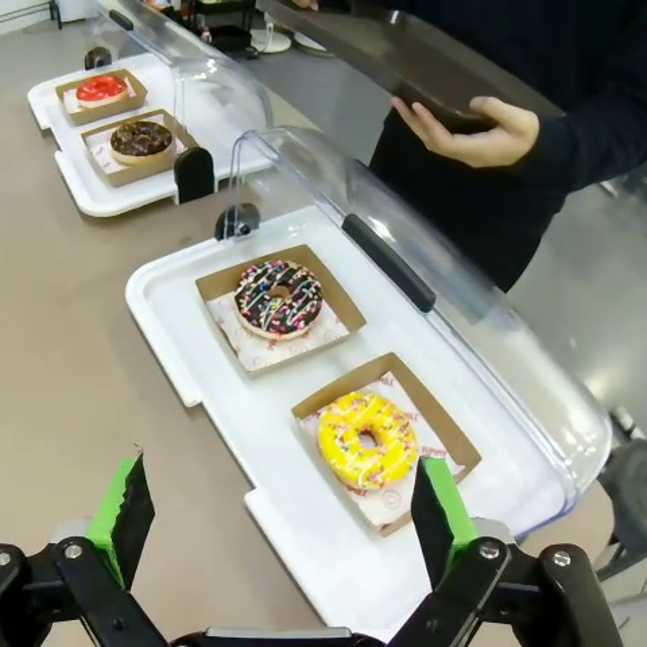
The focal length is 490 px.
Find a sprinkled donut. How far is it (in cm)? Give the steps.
Location: (278, 293)
Endpoints: (235, 299), (322, 299)
Apparent span = 322 − 235 = 87 px
Physical span ≈ 9.1 cm
Distance from the camera = focal length × physical span ÷ apparent span = 490 × 9.1 ÷ 87 = 51.3 cm
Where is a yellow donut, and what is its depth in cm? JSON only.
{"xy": [365, 468], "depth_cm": 40.7}
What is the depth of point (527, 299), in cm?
185.5
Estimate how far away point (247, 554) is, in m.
0.392
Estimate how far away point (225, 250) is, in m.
0.565
